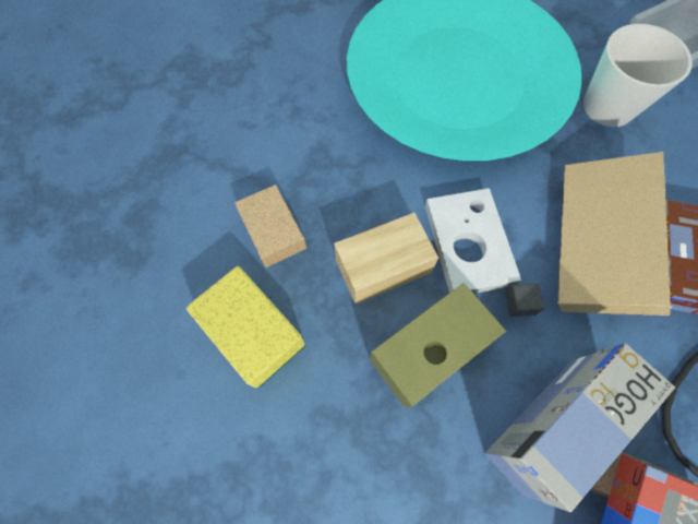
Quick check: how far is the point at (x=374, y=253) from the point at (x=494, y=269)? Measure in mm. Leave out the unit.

118

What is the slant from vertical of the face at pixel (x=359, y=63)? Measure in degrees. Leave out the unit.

67

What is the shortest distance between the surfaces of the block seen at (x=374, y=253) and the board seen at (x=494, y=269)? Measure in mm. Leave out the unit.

13

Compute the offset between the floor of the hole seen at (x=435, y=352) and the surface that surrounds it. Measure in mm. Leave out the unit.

13

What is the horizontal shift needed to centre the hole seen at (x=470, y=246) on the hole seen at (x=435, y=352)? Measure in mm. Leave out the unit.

117

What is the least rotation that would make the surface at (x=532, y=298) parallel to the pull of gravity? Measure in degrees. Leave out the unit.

90

